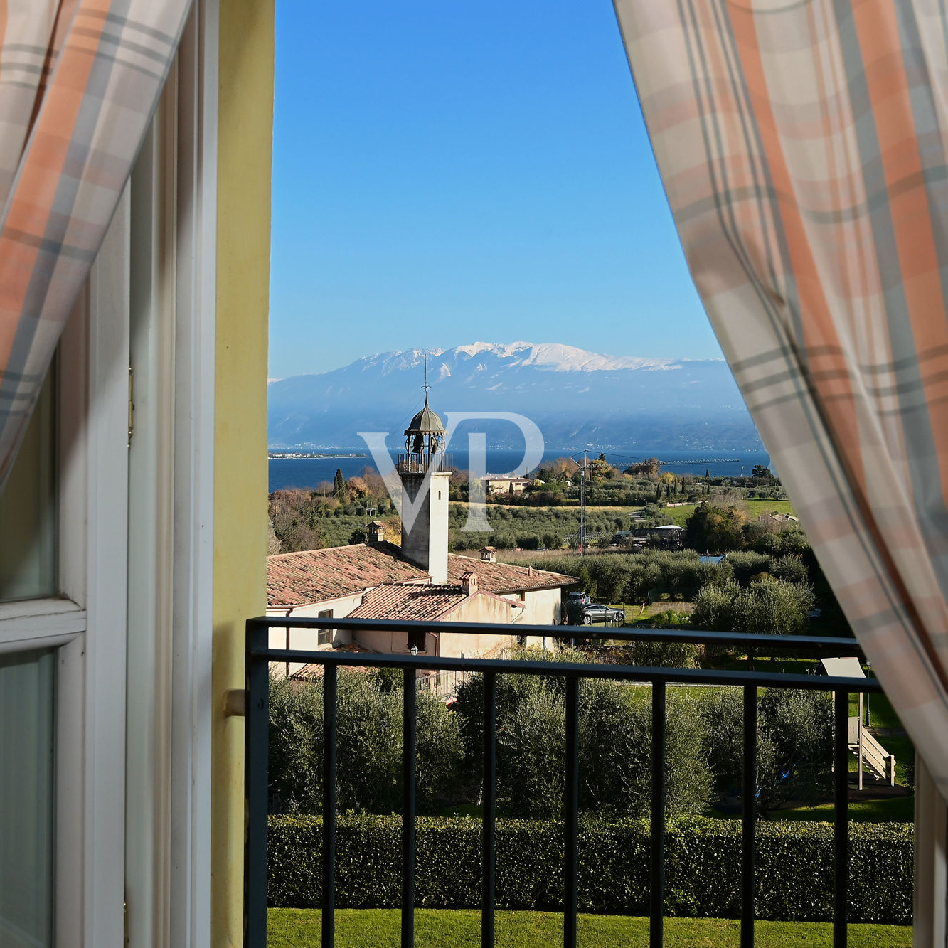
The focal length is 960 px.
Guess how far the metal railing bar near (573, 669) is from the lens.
5ft
